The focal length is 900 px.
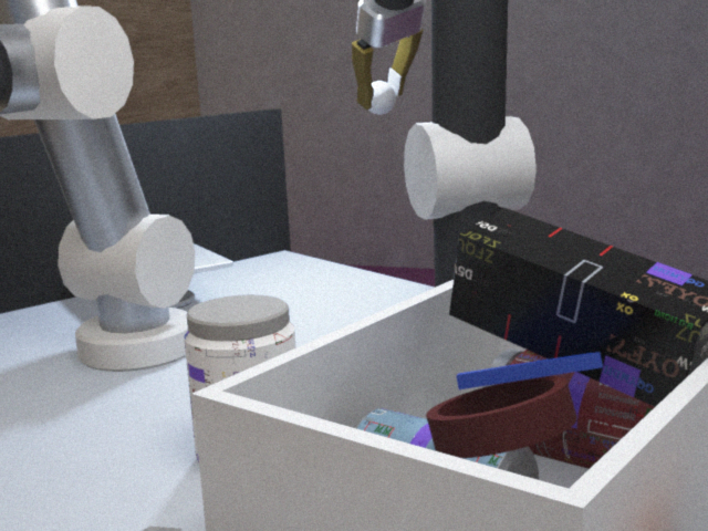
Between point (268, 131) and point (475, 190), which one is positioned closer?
point (475, 190)

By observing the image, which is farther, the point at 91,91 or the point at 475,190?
the point at 475,190

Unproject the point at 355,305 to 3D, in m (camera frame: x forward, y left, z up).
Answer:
(1.153, -0.002, -0.052)

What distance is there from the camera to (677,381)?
583 mm

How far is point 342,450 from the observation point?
491 mm

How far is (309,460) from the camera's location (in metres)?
0.509

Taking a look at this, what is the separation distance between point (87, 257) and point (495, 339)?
436 millimetres

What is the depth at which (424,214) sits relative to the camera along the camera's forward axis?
91.6 centimetres

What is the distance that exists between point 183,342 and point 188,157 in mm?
440

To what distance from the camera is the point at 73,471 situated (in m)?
0.732

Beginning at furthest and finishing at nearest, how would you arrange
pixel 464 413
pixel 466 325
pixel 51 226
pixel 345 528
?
1. pixel 51 226
2. pixel 466 325
3. pixel 464 413
4. pixel 345 528

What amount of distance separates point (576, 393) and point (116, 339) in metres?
0.511

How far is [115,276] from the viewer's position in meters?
0.938

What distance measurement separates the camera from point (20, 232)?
1198 mm

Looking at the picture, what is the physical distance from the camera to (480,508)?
44.0cm

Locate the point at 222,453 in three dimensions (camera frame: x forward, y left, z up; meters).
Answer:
(0.556, 0.081, -0.116)

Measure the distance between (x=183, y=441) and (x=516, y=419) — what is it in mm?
357
